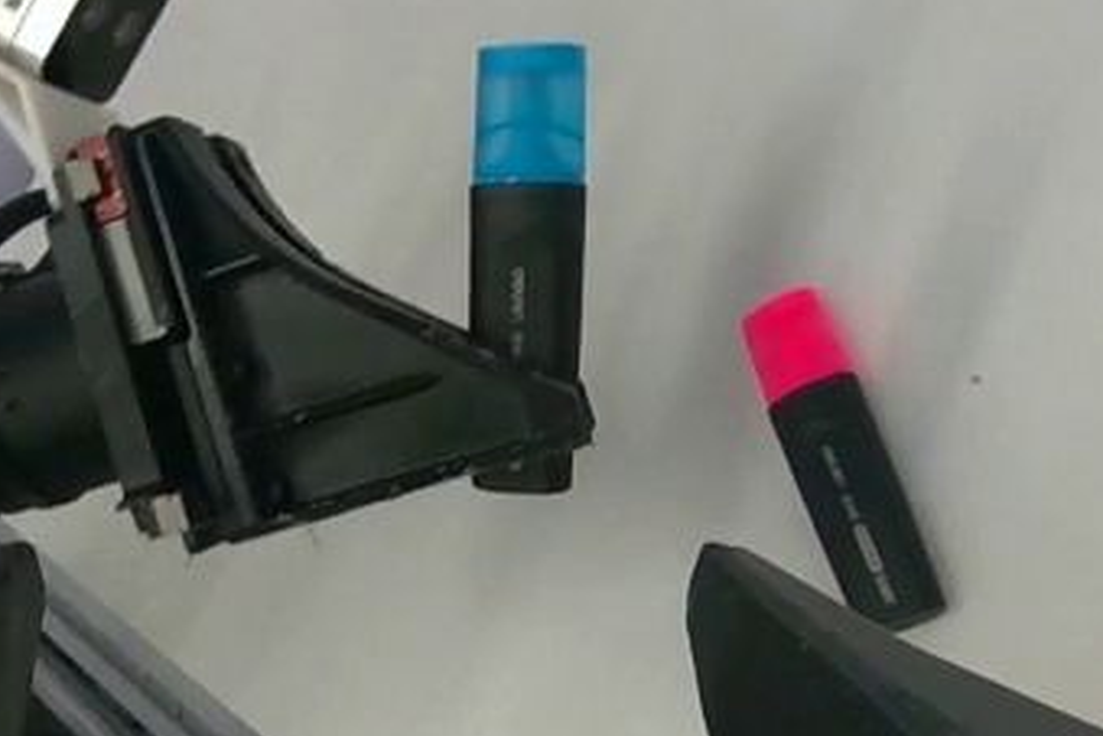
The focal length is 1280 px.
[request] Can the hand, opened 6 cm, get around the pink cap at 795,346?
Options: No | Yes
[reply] Yes
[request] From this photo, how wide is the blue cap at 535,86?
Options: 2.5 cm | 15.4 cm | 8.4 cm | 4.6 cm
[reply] 2.5 cm
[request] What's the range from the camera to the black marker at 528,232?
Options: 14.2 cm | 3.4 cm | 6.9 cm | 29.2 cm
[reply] 29.2 cm
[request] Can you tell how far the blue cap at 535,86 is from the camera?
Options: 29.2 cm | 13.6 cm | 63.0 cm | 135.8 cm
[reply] 29.2 cm
